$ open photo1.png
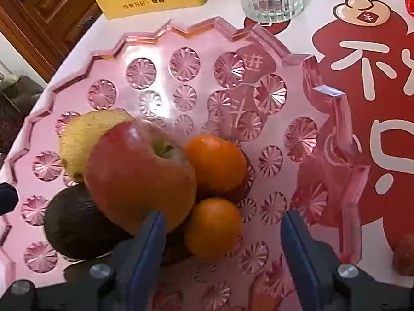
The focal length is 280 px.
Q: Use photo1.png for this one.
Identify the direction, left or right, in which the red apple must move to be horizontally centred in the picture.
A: Right.
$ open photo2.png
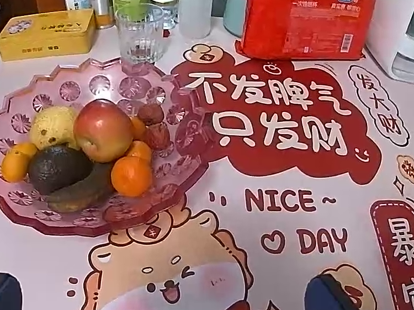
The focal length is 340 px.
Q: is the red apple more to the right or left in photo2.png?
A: Left.
